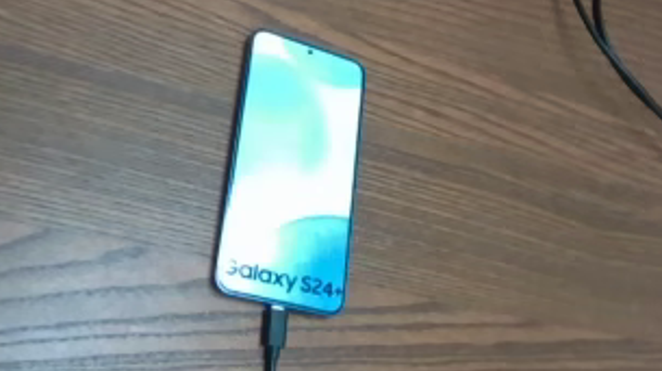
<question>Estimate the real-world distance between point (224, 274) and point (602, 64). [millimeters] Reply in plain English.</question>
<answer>354 millimeters or so.</answer>
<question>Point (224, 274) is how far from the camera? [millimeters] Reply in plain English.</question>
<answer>Looks like 358 millimeters.</answer>
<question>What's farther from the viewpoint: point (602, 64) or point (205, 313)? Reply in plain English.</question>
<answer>Point (602, 64) is deeper.</answer>
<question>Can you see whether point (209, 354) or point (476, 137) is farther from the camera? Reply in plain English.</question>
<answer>Point (476, 137), it's more distant.</answer>
